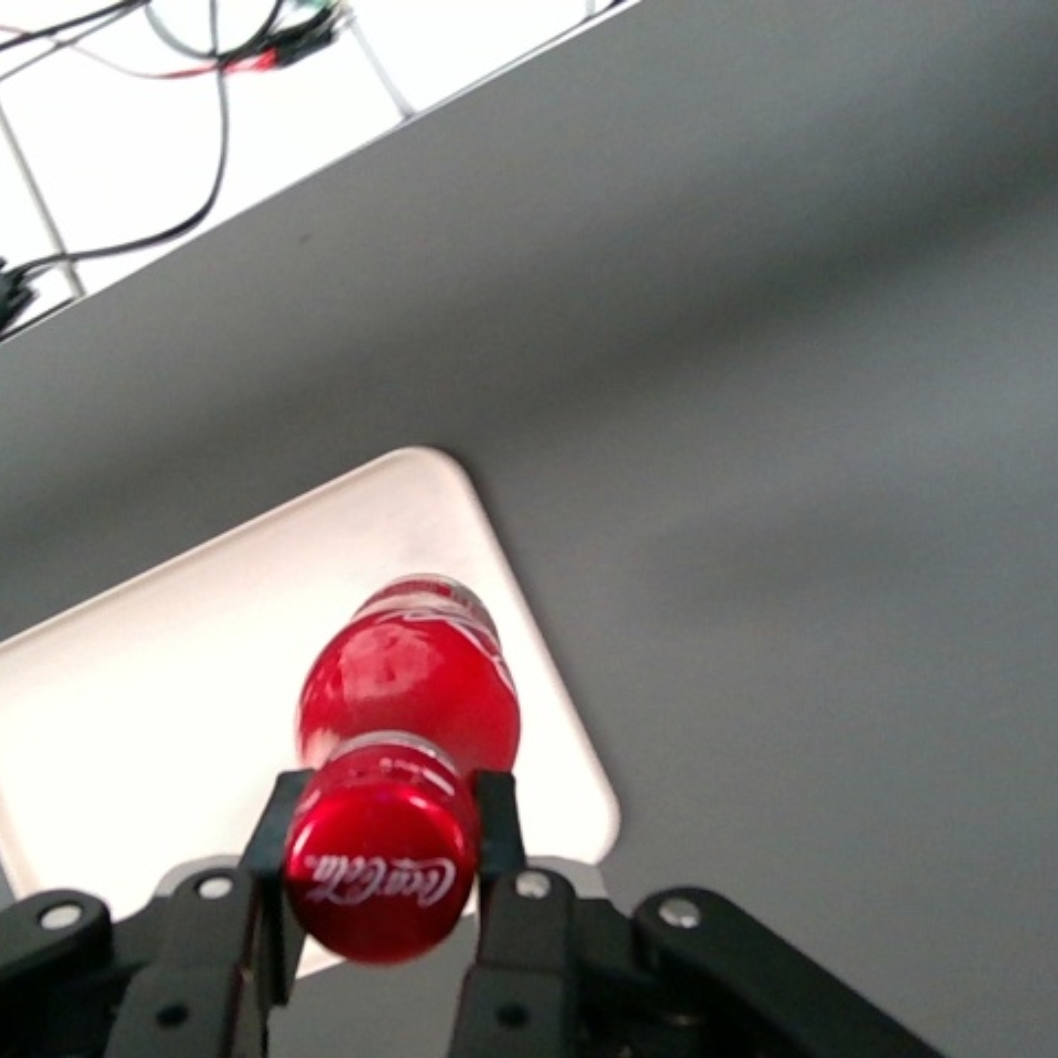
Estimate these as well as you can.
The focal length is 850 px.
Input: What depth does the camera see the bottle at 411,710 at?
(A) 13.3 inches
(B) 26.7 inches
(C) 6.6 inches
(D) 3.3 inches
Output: (C)
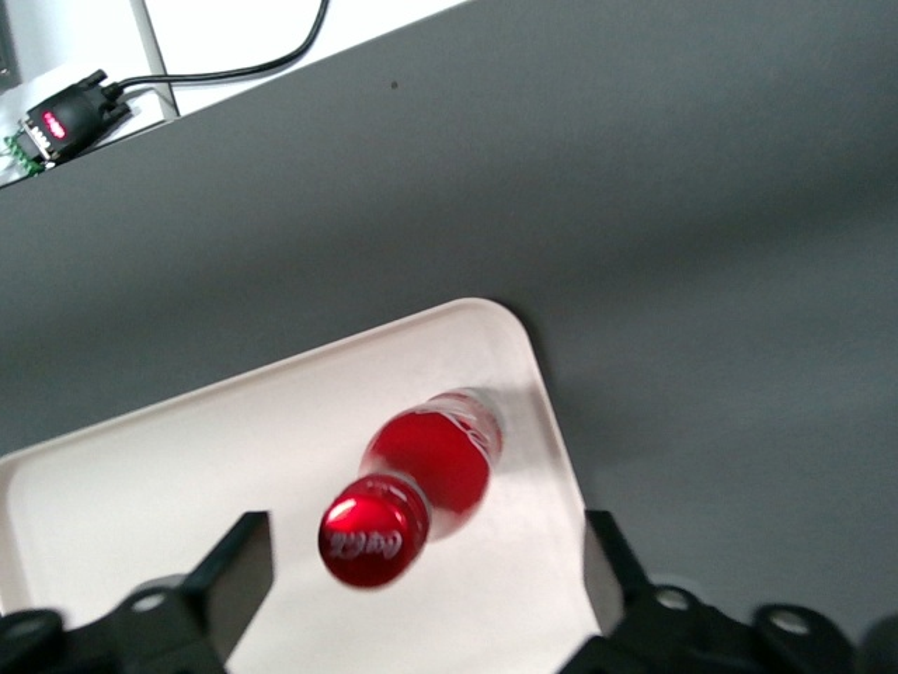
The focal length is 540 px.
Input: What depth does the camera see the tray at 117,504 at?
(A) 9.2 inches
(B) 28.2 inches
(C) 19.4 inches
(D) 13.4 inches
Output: (D)
